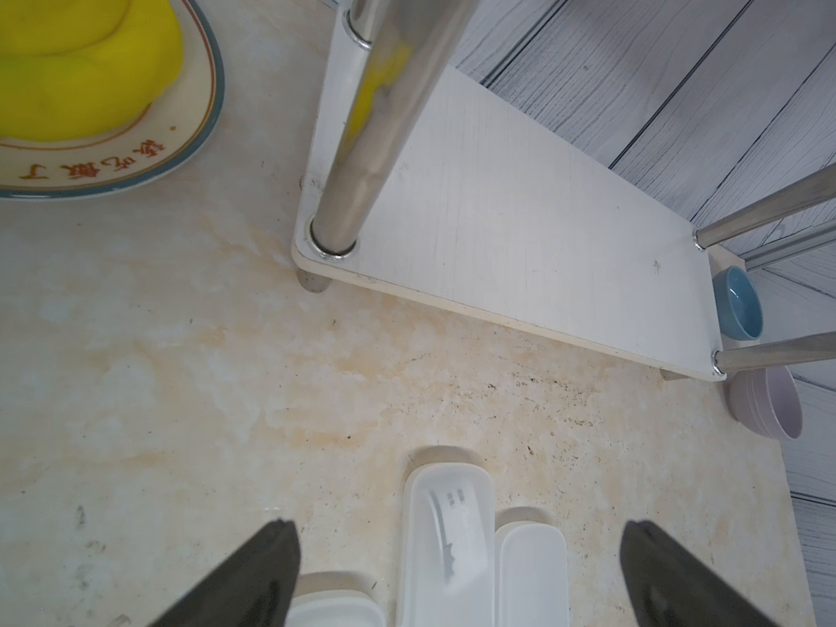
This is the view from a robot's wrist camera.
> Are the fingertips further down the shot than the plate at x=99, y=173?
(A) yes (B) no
(A) yes
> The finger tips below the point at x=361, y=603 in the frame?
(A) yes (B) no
(B) no
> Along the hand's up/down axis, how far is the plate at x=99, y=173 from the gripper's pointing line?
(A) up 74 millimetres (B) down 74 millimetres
(A) up 74 millimetres
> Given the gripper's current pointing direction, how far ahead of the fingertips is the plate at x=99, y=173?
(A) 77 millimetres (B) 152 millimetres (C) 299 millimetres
(B) 152 millimetres
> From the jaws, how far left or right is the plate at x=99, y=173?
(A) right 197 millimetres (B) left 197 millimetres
(B) left 197 millimetres
